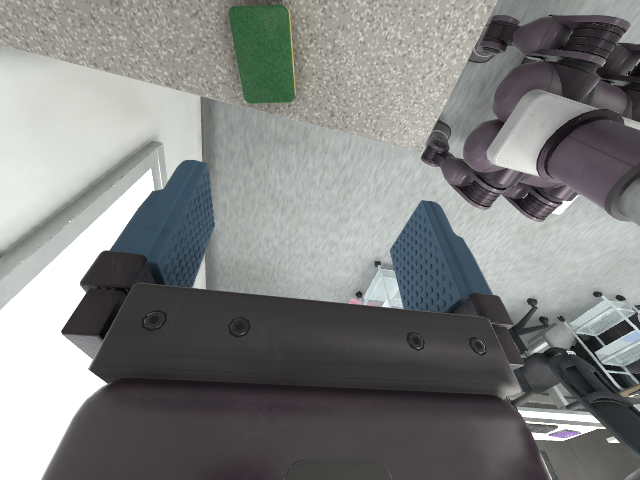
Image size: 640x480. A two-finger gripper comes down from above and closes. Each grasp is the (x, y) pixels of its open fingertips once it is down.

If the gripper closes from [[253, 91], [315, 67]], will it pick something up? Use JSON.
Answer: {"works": false, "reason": "finger_hits_object"}

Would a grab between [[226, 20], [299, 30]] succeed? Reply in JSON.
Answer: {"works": true}

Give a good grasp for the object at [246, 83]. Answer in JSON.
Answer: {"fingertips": [[231, 58], [302, 54]]}

